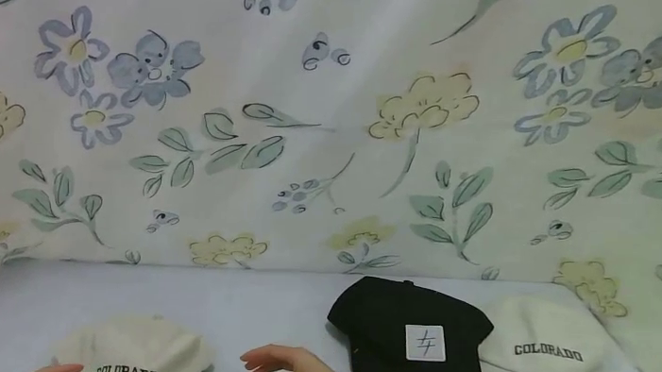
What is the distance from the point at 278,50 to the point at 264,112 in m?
0.087

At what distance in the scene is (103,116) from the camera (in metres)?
0.526

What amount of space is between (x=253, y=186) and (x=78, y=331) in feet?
1.125

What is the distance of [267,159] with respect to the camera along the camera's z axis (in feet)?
2.051

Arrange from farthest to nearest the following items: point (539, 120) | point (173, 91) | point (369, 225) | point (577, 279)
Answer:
point (577, 279) > point (369, 225) > point (539, 120) > point (173, 91)

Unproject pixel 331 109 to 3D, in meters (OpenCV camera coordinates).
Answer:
(-0.001, -0.110, 0.594)

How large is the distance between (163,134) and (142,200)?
0.143 metres

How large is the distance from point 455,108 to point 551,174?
0.205 metres

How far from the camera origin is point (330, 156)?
63.5cm

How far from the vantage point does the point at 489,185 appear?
2.336 ft

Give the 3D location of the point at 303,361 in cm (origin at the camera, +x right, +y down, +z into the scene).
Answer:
(-2.9, 21.7, 48.3)

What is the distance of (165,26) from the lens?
494mm

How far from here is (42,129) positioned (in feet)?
1.756

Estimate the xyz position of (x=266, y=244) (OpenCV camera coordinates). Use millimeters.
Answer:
(-107, 111, 739)

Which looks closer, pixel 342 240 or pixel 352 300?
pixel 352 300

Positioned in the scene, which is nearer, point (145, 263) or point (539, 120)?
point (539, 120)

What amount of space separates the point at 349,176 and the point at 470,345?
306 millimetres

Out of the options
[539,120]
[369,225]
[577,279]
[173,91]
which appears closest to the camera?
[173,91]

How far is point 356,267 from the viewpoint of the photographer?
792mm

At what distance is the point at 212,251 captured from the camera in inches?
28.68

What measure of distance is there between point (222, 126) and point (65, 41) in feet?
0.726

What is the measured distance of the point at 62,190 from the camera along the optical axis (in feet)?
1.947

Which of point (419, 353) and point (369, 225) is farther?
point (369, 225)
